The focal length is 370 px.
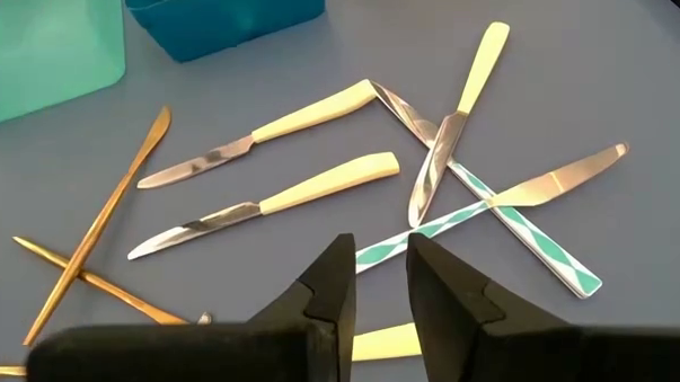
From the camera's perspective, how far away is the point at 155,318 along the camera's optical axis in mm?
253

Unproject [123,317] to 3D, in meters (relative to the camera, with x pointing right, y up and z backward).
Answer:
(-0.153, -0.089, -0.258)

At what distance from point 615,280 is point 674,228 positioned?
0.189 ft

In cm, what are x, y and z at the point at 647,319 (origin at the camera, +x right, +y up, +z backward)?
(18.4, -7.7, -21.3)

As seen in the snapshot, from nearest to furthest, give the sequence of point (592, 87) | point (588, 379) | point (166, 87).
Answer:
point (588, 379)
point (592, 87)
point (166, 87)

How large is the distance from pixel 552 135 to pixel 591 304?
0.128 metres

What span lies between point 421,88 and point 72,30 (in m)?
0.311

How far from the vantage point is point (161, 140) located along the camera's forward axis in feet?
1.091

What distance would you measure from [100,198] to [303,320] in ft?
1.044

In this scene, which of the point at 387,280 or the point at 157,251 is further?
the point at 157,251

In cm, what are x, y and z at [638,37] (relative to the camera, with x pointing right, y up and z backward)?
(26.0, 13.4, -31.5)

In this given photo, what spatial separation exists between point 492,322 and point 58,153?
1.333 feet

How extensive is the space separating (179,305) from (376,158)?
177 mm

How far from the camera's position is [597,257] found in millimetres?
234

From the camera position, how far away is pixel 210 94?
0.352 metres

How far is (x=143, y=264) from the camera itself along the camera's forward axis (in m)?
0.276

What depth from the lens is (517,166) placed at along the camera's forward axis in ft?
0.893

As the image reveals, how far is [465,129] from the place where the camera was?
0.294m

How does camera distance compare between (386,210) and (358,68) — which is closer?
(386,210)

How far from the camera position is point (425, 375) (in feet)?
0.706

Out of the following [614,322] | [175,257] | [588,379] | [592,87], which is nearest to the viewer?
[588,379]

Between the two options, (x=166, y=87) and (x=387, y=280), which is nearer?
(x=387, y=280)

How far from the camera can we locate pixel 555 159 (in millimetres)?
271
